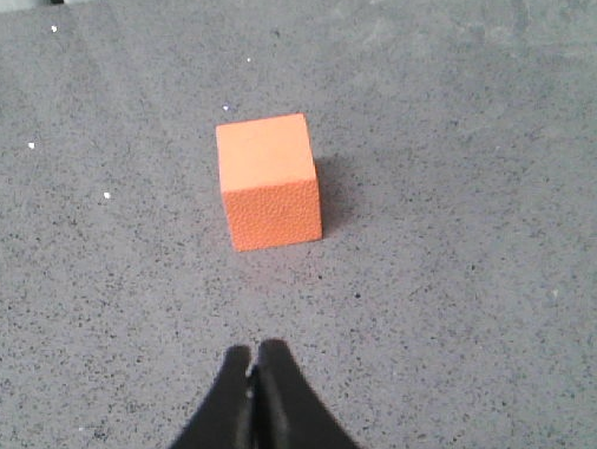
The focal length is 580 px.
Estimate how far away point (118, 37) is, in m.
0.579
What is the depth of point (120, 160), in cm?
46.3
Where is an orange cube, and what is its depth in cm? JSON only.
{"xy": [267, 170], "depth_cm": 35.1}
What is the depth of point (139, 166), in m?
0.456
